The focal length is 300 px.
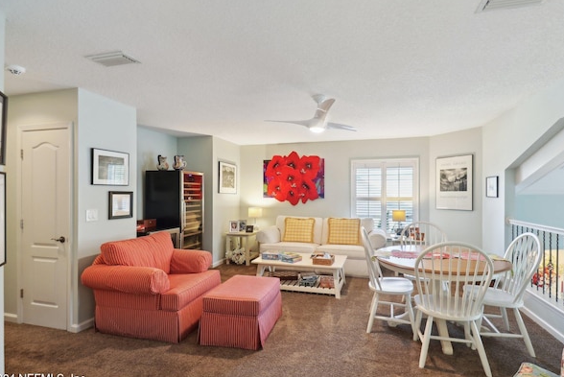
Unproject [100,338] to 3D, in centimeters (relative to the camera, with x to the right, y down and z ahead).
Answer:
(-172, 142, 286)

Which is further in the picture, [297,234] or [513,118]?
[297,234]

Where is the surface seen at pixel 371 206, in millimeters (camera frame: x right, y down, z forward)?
(1801, 367, 5970)

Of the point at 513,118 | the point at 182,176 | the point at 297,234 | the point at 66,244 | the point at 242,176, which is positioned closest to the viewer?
the point at 66,244

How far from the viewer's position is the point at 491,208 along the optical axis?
4.31m

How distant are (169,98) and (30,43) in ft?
4.36

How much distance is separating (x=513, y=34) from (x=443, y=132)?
11.5ft

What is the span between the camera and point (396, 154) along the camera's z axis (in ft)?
19.1

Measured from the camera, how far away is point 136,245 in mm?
3132

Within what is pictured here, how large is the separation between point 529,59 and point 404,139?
11.2 feet

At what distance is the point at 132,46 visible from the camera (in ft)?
7.32

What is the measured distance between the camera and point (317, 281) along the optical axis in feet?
13.9

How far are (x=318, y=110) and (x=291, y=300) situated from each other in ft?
7.79

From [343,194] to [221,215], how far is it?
8.23 ft

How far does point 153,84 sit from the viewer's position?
2.99m

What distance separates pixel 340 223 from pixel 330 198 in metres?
0.82

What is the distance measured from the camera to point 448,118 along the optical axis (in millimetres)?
4223

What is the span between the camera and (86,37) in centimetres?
211

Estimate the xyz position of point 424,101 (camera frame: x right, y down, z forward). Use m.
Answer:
(1.65, -1.01, 3.45)

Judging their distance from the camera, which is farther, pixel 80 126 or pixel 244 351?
pixel 80 126

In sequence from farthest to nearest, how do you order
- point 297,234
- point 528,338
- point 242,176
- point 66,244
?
point 242,176
point 297,234
point 66,244
point 528,338

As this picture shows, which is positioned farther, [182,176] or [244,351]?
[182,176]

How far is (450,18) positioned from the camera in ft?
6.00
